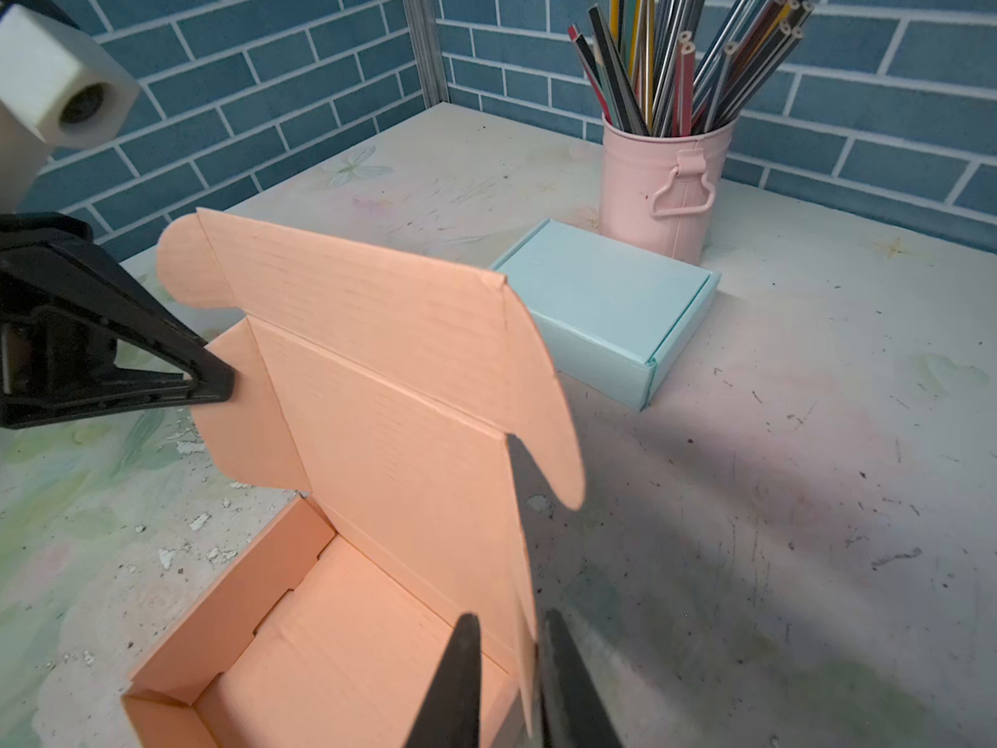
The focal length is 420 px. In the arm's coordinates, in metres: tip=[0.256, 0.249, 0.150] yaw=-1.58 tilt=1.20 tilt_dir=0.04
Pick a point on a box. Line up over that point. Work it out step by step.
Box: at (619, 302)
Going straight down, the gripper lands at: (533, 717)
Offset right in the picture ~ 0.077 m
Offset up in the picture ~ 0.219 m
Picture right, in the arm's axes = (cos(yaw), sin(yaw)) = (cos(-1.58), sin(-1.58)) = (-0.009, -1.000)
Picture up, in the arm's axes = (-sin(yaw), cos(yaw)) = (1.000, -0.009)
Move = offset right * picture right + offset up * picture up = 0.077 * (-0.009, -1.000) + 0.219 * (1.000, -0.009) = (0.218, -0.079) m
Target = tip + move = (0.256, 0.249) + (0.218, -0.079) = (0.474, 0.170) m
Distance to move = sqrt(0.218**2 + (-0.079)**2) = 0.232 m
Lined up before the move (within 0.02 m)? 0.232 >= 0.02, so no
